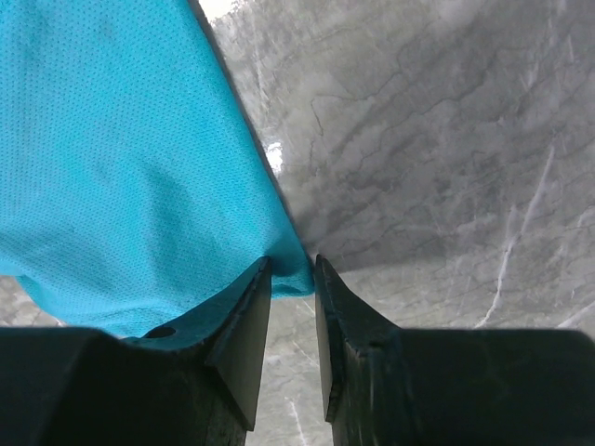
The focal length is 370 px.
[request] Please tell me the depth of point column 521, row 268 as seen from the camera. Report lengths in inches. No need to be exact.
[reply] It's roughly 5 inches from the lens.
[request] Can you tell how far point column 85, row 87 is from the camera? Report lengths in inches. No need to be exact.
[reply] The camera is 5 inches from point column 85, row 87.
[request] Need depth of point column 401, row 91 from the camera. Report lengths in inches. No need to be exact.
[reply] Point column 401, row 91 sits about 4 inches away.
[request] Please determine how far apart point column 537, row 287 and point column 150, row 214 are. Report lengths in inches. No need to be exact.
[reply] I get 6 inches.
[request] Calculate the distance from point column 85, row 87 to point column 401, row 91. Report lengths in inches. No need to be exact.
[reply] About 4 inches, straight-line.
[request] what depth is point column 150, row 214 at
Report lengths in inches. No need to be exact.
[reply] Maybe 5 inches.
